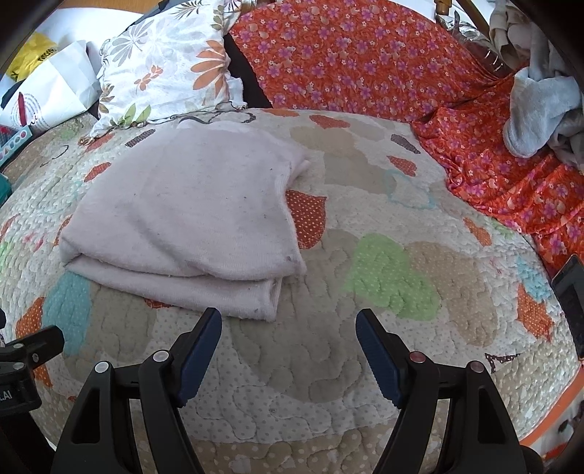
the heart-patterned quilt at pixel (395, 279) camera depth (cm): 17.3
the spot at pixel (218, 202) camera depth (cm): 15.8
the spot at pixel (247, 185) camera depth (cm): 16.8
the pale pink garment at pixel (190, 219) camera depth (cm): 14.6
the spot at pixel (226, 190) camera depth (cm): 16.6
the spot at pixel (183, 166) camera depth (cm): 17.5
